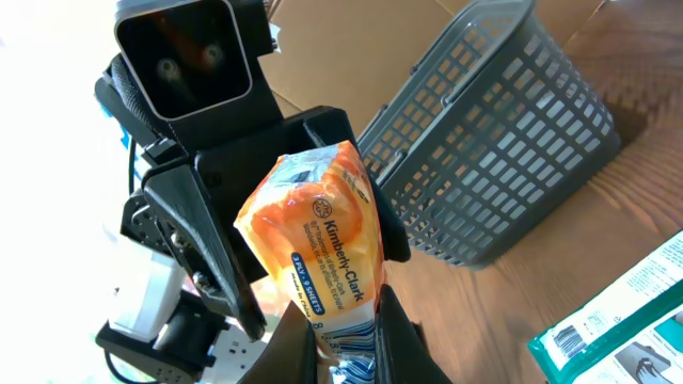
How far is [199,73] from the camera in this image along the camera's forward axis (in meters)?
0.142

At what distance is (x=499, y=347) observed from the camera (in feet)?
1.680

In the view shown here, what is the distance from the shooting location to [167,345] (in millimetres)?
401

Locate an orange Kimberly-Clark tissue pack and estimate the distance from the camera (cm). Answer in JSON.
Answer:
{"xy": [315, 235], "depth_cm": 6.9}

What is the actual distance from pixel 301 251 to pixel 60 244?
1.330 m

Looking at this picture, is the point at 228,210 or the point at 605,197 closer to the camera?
the point at 228,210

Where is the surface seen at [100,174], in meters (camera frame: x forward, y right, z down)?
(0.982, -0.679, -0.046)

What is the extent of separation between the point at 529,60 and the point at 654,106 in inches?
9.60

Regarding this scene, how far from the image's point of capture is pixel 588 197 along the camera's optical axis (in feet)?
1.716

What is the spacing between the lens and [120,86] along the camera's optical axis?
0.685ft

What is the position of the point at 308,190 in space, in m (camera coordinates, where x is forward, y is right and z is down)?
(0.068, -0.006, 0.000)

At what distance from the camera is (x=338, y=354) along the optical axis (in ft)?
0.217

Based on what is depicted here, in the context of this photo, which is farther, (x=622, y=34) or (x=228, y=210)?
(x=622, y=34)

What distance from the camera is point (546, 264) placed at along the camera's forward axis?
523 millimetres

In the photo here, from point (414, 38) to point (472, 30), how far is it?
171mm

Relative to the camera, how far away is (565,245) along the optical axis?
51.2 centimetres

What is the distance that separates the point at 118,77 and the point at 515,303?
1.881 feet

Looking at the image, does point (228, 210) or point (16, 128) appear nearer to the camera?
point (228, 210)
